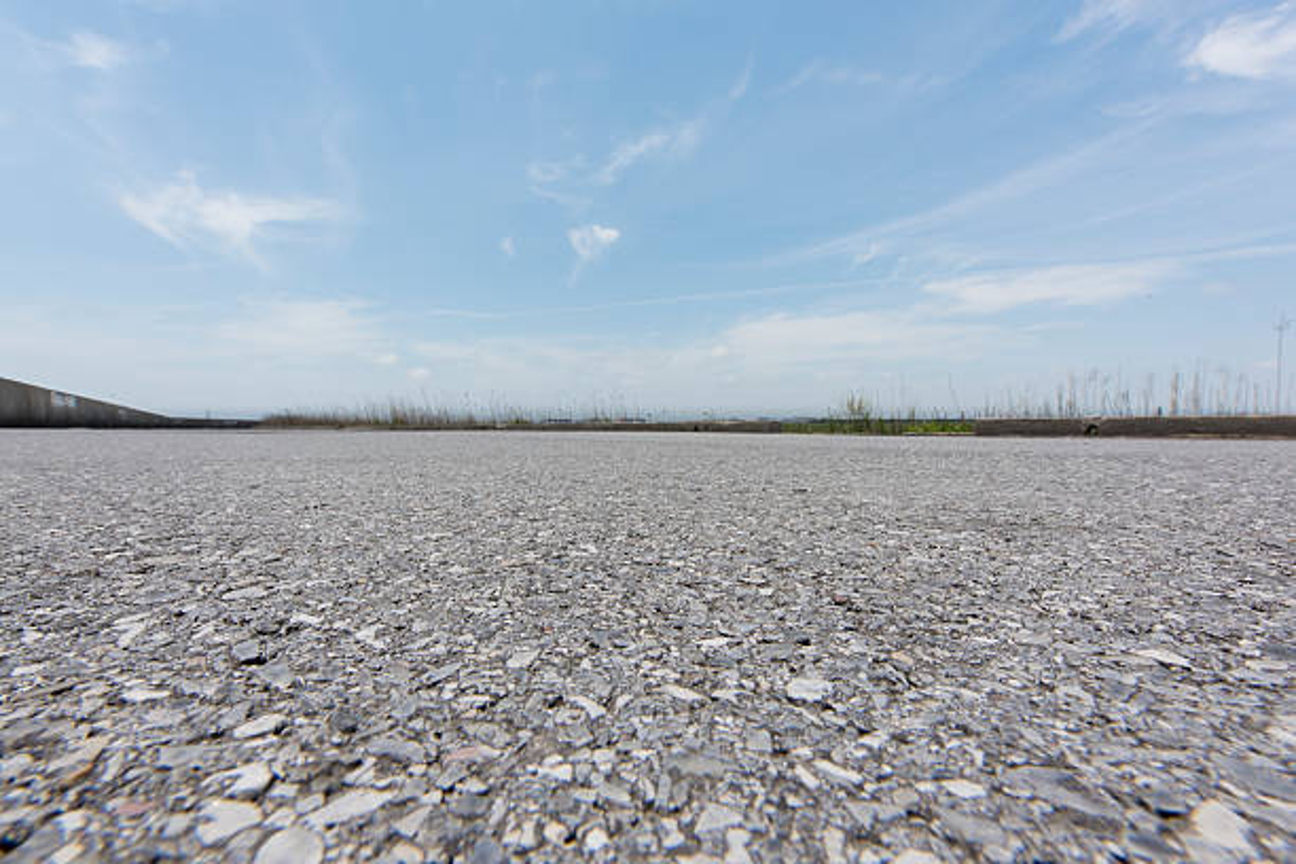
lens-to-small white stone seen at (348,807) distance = 13 centimetres
